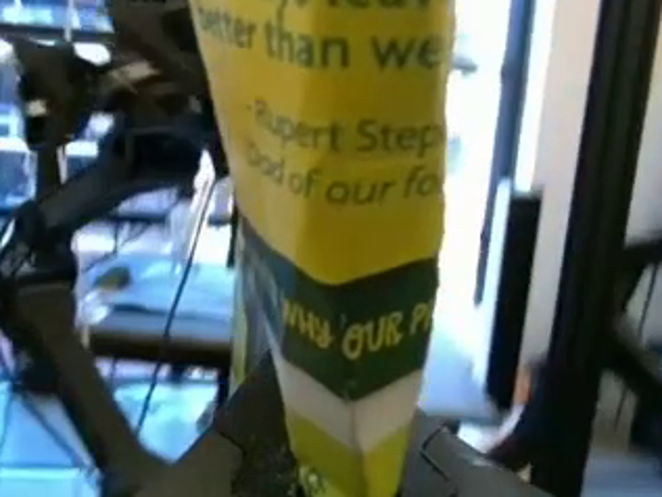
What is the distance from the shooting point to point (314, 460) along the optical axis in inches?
2.72

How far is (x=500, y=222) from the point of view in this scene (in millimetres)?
2557

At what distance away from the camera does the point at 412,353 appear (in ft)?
0.207

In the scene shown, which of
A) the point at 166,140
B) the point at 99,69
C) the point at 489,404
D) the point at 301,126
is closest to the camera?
the point at 301,126

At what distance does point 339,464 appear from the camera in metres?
0.066

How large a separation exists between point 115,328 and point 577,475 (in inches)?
27.74

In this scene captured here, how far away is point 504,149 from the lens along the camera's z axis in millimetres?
3392

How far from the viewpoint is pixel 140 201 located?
535 millimetres

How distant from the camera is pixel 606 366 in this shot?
613 millimetres

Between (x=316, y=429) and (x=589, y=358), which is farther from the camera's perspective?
(x=589, y=358)

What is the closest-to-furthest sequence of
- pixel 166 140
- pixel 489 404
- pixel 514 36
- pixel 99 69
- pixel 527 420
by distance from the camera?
1. pixel 99 69
2. pixel 166 140
3. pixel 527 420
4. pixel 489 404
5. pixel 514 36

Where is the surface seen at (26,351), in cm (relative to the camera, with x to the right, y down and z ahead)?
(-30.0, 10.2, 62.9)

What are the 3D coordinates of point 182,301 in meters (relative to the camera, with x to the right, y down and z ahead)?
(-0.271, 0.097, 1.204)

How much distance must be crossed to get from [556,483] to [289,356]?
614 mm

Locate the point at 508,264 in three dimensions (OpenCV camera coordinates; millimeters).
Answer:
(632, 58, 2575)

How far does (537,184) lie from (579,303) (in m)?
2.693

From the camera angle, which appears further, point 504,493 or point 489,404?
point 489,404

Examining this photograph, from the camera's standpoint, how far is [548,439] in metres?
0.605

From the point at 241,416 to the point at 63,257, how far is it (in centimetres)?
62.4

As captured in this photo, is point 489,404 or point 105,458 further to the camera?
point 489,404

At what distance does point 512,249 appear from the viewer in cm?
256.3

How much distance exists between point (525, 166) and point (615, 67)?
2764 mm

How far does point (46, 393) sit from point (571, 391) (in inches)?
18.73
